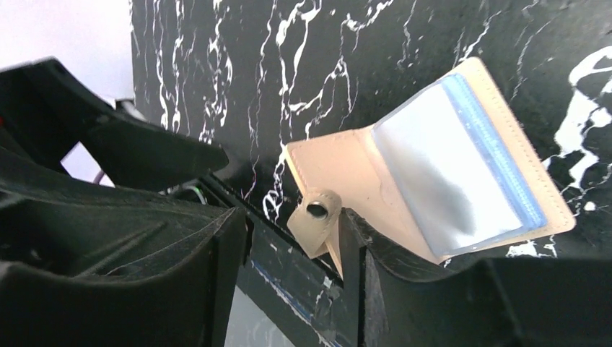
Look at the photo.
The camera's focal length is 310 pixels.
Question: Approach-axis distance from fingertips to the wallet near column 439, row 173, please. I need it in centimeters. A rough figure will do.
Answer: 4

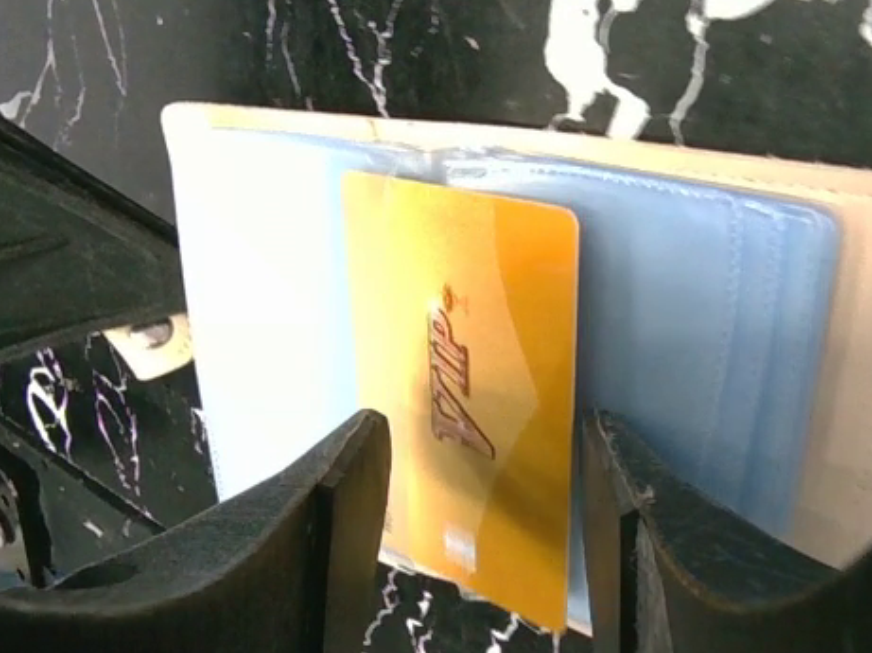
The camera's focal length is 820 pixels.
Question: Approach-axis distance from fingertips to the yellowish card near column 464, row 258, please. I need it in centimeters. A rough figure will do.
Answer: 2

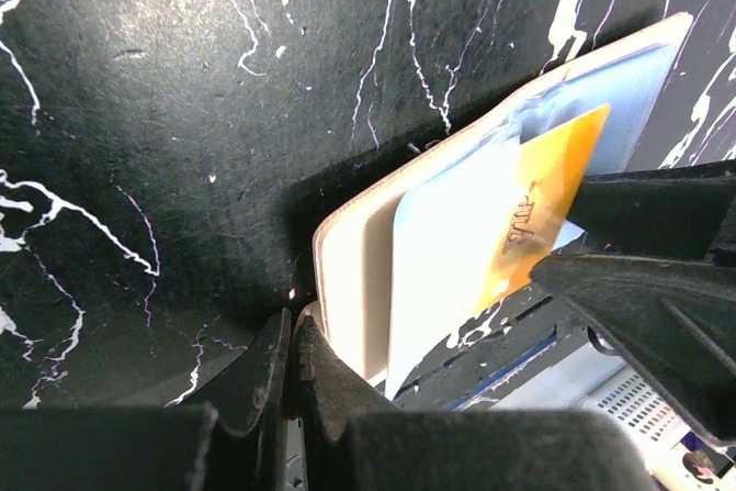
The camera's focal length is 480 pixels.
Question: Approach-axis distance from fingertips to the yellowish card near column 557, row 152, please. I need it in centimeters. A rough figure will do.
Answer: 4

